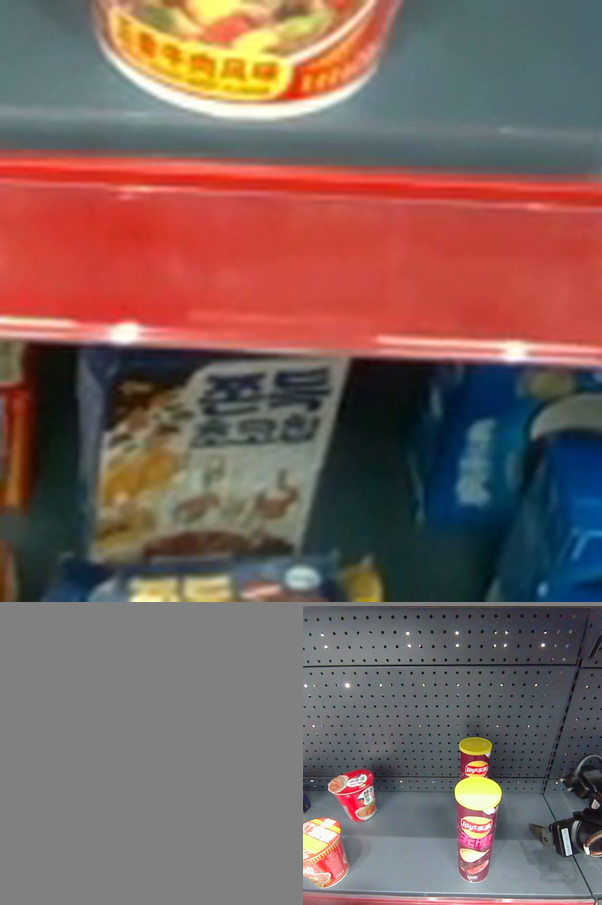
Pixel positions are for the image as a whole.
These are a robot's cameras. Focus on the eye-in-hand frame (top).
Question: Is the spot at pixel (479, 492) less than 50 cm out from the lens?
Answer: no

Question: How long would a straight line from the spot at pixel (313, 387) to the spot at pixel (321, 599) be?
Answer: 11.4 cm

Question: Which sits closer to the camera, the spot at pixel (321, 599) or the spot at pixel (558, 23), in this frame?
Answer: the spot at pixel (558, 23)

Question: Quick one: depth of the spot at pixel (301, 5)?
Answer: 27.1 cm

Question: I'm wondering how far the spot at pixel (405, 425) is from the spot at pixel (558, 23).
Answer: 42.5 cm

Question: please estimate depth for the spot at pixel (405, 425)
Answer: 73.6 cm

